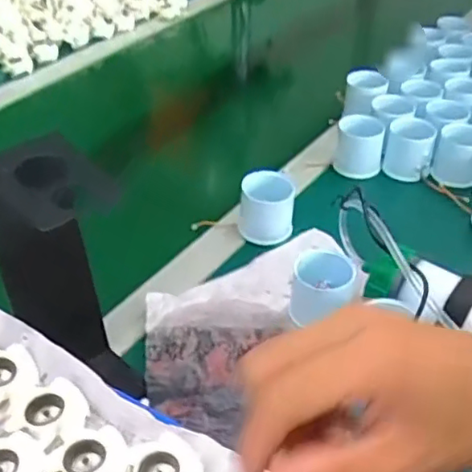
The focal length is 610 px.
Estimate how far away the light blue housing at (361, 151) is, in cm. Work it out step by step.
Edge pixels: (358, 114), (358, 180)
Physical size ≈ 7.6 cm
Size in the image = 180 - 114 = 66 px
Distance from the camera = focal length × physical size / size in the image = 610 × 7.6 / 66 = 70.2 cm
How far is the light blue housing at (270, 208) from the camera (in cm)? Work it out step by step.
Edge pixels: (266, 170), (266, 246)
Physical size ≈ 7.7 cm
Size in the image = 246 - 170 = 76 px
Distance from the camera = focal length × physical size / size in the image = 610 × 7.7 / 76 = 61.8 cm
